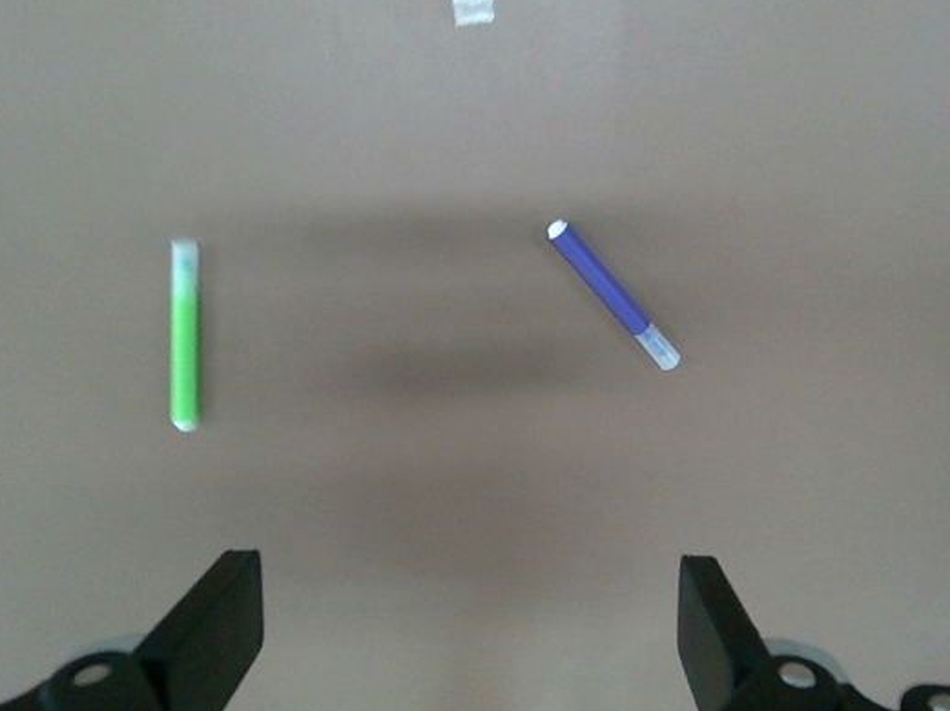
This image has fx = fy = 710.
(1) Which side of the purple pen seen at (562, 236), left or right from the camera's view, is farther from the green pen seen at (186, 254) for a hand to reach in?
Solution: right
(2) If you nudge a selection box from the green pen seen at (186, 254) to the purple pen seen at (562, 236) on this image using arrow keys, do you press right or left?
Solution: right
